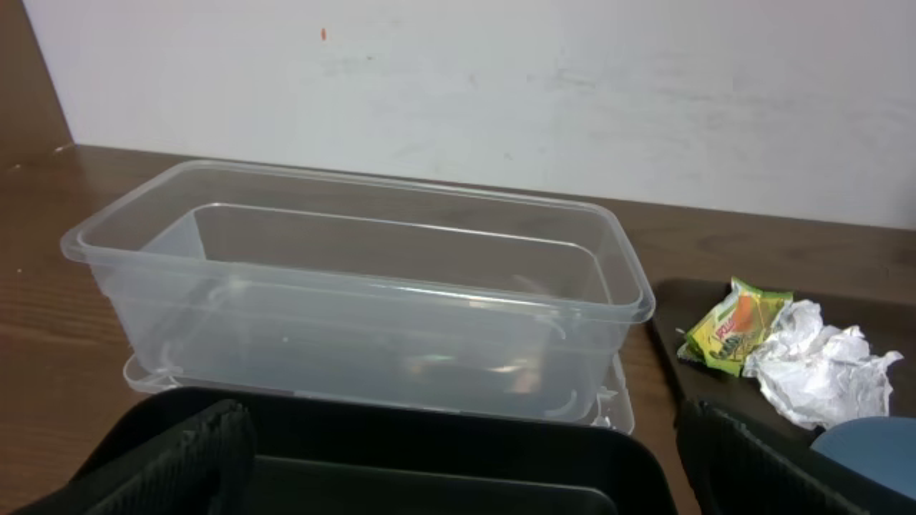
Sideways adjustment for the tissue? Right by 25.4 centimeters.
Would moving the gripper 13 centimeters in its pointing direction leave it still before the tissue? Yes.
